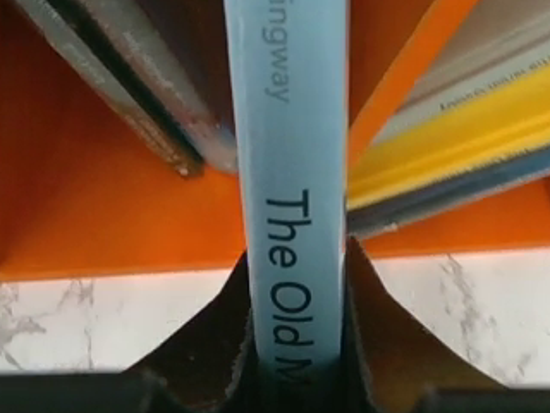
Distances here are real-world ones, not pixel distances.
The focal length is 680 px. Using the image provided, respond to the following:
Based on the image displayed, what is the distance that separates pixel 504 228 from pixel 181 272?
19.6 cm

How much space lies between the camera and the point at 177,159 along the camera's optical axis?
0.350 meters

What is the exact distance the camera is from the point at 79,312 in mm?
347

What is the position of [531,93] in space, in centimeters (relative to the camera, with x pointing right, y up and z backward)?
(11.3, 5.0, -28.9)

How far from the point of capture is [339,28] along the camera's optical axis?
0.073m

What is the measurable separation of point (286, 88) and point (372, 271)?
5.8 cm

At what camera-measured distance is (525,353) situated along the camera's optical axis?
0.384 m

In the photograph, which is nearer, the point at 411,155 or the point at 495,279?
the point at 411,155

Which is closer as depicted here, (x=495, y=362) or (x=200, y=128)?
(x=200, y=128)

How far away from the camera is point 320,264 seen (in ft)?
0.295

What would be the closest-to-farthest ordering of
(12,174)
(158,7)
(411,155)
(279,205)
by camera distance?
1. (279,205)
2. (158,7)
3. (411,155)
4. (12,174)

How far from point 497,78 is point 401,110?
0.150ft

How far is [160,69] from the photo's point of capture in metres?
0.261

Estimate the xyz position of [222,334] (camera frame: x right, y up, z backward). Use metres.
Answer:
(-0.007, -0.018, -0.097)

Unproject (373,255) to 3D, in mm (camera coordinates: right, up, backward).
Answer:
(58, -28, -390)

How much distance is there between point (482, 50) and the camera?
0.931 feet

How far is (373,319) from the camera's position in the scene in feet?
0.328

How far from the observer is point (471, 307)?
39.0 cm

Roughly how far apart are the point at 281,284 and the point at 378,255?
312 millimetres

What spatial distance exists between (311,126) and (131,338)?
0.948 ft

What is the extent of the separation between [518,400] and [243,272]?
0.094 meters

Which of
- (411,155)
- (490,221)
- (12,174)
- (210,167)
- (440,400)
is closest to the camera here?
(440,400)

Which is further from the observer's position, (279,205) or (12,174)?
(12,174)
